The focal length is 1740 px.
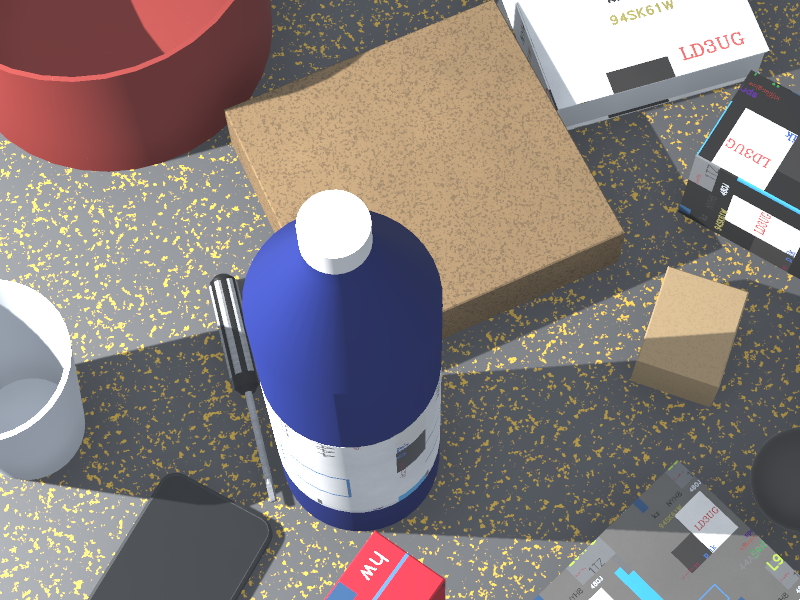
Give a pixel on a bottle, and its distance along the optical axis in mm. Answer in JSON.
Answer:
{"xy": [349, 360], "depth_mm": 733}

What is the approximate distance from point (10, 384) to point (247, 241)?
16.0 cm

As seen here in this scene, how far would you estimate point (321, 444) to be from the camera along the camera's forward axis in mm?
818

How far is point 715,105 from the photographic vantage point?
105.7cm

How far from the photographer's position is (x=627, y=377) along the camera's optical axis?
992mm

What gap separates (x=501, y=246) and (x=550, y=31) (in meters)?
0.150

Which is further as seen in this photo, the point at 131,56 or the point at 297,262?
the point at 131,56

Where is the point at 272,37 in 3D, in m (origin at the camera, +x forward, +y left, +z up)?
(1.079, 0.079, 0.163)

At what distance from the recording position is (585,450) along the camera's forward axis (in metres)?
0.976

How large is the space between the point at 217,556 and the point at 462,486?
0.140 meters

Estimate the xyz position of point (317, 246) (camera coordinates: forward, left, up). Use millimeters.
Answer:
(685, 32, 21)

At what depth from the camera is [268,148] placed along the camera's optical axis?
100.1cm

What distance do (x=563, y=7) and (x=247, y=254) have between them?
0.241 m

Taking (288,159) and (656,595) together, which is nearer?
(656,595)

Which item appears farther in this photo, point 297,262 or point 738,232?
point 738,232

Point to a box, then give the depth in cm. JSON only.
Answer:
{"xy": [689, 336], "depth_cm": 96.3}

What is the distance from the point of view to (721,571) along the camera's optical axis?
3.015ft

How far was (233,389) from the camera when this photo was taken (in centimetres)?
99.2

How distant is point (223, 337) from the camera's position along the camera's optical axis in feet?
3.254
